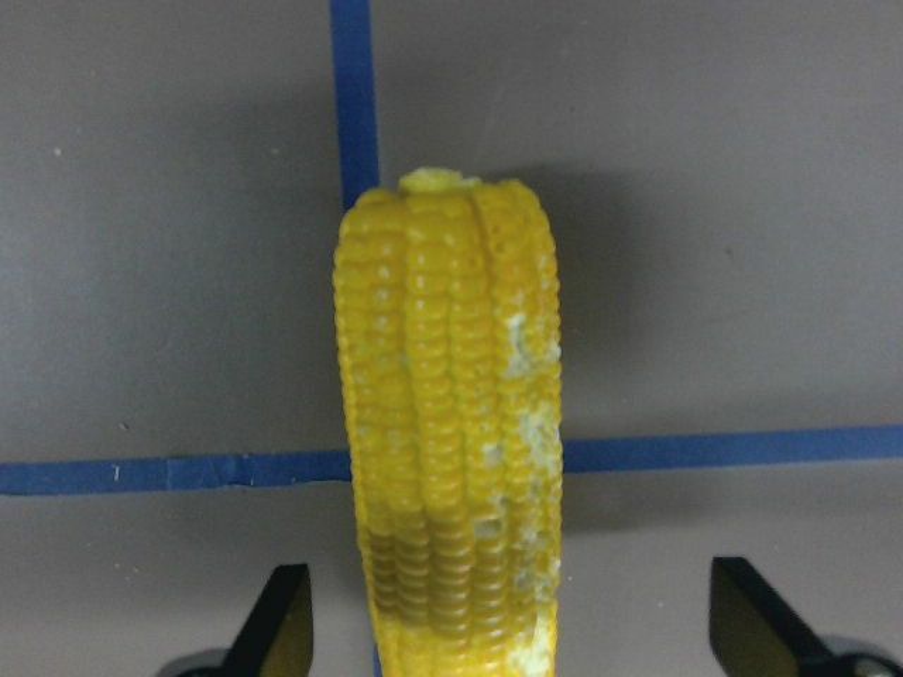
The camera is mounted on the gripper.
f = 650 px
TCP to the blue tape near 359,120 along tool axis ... 2.1 centimetres.
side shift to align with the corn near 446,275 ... Left: 1.4 centimetres.
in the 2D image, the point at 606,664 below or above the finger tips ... Below.
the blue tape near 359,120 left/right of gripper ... Left.
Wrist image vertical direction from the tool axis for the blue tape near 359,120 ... Up.
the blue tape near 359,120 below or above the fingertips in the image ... Above.
